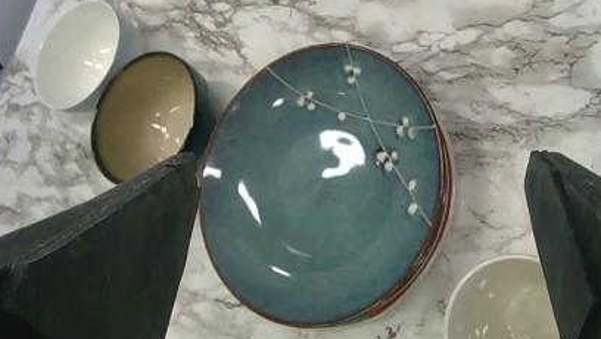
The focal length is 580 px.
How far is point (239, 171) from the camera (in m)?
0.480
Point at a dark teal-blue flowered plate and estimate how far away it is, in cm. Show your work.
Location: (326, 183)
Edge pixels: (320, 45), (330, 326)
Size in pixels = √((330 − 320)² + (326 − 45)²) = 281 px
Physical size ≈ 21.1 cm
Depth = focal length × physical size ÷ size in pixels = 580 × 21.1 ÷ 281 = 43.6 cm
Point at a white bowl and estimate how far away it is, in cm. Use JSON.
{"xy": [74, 52], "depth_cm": 61.0}
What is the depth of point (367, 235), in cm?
41.7
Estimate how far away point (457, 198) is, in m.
0.443
